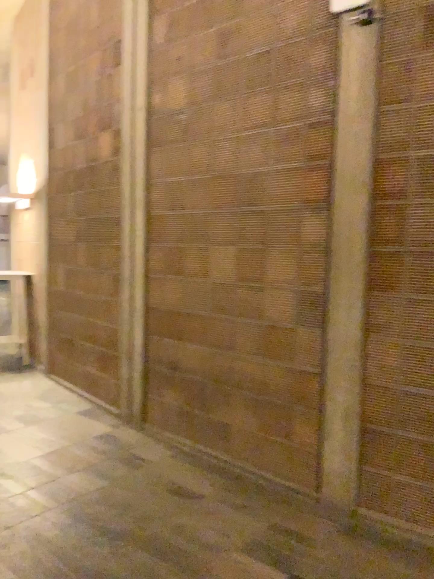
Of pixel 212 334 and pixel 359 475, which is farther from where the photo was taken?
pixel 212 334

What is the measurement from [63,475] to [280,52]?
10.1 feet

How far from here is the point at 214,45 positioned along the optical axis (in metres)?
3.40

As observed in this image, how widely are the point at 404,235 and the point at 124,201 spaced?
2389mm

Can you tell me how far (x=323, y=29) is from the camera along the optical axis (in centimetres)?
282

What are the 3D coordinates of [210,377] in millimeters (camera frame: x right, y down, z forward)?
(-57, 661, 3551)

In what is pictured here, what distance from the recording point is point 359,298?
275 centimetres

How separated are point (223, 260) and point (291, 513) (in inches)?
65.7

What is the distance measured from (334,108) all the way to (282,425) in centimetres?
198

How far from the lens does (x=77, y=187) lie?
499cm

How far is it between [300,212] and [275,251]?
0.30 metres

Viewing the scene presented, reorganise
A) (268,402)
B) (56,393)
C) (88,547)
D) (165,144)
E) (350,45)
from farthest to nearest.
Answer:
(56,393) > (165,144) > (268,402) > (350,45) > (88,547)

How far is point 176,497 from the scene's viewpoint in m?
2.96

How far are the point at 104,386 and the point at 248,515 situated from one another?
7.28ft

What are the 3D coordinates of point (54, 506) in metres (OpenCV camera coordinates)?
(-0.96, 1.28, 2.82)

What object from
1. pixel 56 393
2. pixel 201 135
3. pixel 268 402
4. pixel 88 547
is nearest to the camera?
pixel 88 547

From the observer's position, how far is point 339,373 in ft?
9.28

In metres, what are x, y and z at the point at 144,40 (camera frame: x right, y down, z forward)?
(-0.59, -1.99, 3.90)

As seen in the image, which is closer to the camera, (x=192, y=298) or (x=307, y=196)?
(x=307, y=196)

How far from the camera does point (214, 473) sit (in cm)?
331

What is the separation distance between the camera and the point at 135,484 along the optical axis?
312cm

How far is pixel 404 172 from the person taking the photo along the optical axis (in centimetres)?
258

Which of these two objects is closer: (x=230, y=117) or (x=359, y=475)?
(x=359, y=475)
